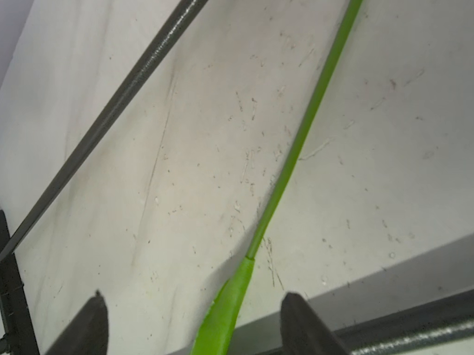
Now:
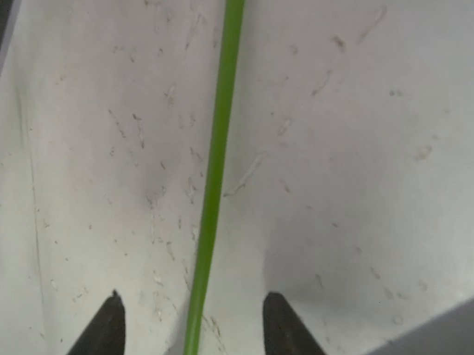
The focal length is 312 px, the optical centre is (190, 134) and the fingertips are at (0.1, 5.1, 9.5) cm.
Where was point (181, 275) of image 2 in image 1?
[255, 207]
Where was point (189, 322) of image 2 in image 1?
[252, 238]
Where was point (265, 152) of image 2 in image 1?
[333, 138]
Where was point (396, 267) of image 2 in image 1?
[398, 221]
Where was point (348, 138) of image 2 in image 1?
[386, 138]
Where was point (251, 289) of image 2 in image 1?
[301, 223]
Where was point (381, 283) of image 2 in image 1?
[387, 231]
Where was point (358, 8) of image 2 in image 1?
[408, 67]
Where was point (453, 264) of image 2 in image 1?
[432, 224]
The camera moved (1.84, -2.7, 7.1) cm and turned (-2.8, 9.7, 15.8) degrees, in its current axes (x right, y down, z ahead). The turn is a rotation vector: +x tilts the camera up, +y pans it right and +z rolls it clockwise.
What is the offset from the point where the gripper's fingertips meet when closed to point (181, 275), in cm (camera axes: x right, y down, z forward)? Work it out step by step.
In image 1: (255, 207)
Lens distortion: small
Corrected for the turn = (255, 207) rotated by (2.8, -9.7, -15.8) degrees = (216, 177)
Parallax in y = 177 - 275 = -98 px
Pixels from centre = 177 - 134 = 43 px
Depth = (focal length * move down - pixels from centre * move ahead) / parallax = (312 * (-2.7) - 43 * 7.1) / (-98) = (-842.4 - 305.3) / (-98) = -1147.7 / (-98) = 11.7 cm
Right of the camera ≈ -0.3 cm
Down from the camera ≈ 4.9 cm
Offset = (right, down, depth) - fingertips = (-0.3, 4.9, 11.7) - (0.1, 5.1, 9.5) = (-0.4, -0.2, 2.2) cm
If I closed now, would that point be between the fingertips? no
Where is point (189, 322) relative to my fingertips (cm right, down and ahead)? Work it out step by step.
In image 1: (252, 238)
Lens distortion: small
Corrected for the turn = (252, 238) rotated by (2.8, -9.7, -15.8) degrees = (221, 206)
Parallax in y = 206 - 322 = -116 px
Pixels from centre = 206 - 134 = 72 px
Depth = (focal length * move down - pixels from centre * move ahead) / parallax = (312 * (-2.7) - 72 * 7.1) / (-116) = (-842.4 - 511.2) / (-116) = -1353.6 / (-116) = 11.7 cm
Right of the camera ≈ 0.0 cm
Down from the camera ≈ 6.6 cm
Offset = (right, down, depth) - fingertips = (0.0, 6.6, 11.7) - (0.1, 5.1, 9.5) = (-0.1, 1.5, 2.2) cm
If I closed now, would that point be between the fingertips? no
